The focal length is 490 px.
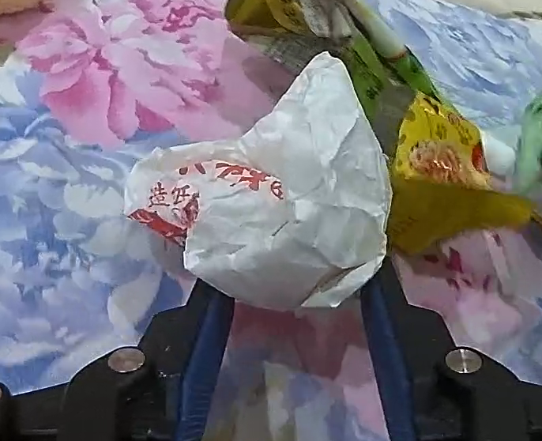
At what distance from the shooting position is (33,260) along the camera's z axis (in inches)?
5.37

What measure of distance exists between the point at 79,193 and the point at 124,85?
5.5 cm

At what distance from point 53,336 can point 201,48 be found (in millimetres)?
143

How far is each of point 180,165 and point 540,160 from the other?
129 mm

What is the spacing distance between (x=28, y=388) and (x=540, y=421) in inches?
4.73

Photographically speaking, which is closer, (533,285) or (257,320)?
(257,320)

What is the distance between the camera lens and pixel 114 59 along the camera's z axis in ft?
0.629

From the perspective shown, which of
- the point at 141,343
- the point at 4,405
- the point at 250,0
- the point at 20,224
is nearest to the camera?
the point at 4,405

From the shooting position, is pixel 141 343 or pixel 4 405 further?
pixel 141 343

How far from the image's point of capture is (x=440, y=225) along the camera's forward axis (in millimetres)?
162

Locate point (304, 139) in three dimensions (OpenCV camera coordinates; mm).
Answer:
(7, -18, 106)

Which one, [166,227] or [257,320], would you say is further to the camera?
[257,320]

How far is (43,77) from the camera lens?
175mm

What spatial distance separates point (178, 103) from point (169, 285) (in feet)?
0.258

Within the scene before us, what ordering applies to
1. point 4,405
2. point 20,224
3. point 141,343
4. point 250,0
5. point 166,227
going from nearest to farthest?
point 4,405 → point 141,343 → point 166,227 → point 20,224 → point 250,0

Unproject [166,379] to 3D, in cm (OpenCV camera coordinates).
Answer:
(-1.8, 2.8, 8.1)

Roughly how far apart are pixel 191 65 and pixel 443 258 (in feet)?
0.432

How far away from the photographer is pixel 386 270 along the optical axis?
109 millimetres

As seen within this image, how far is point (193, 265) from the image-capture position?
0.100 metres

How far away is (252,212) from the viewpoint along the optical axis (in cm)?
10.2

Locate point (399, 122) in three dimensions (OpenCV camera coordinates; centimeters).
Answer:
(4.1, -3.1, 15.1)

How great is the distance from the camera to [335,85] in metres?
0.116

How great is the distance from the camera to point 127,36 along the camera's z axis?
7.97 inches
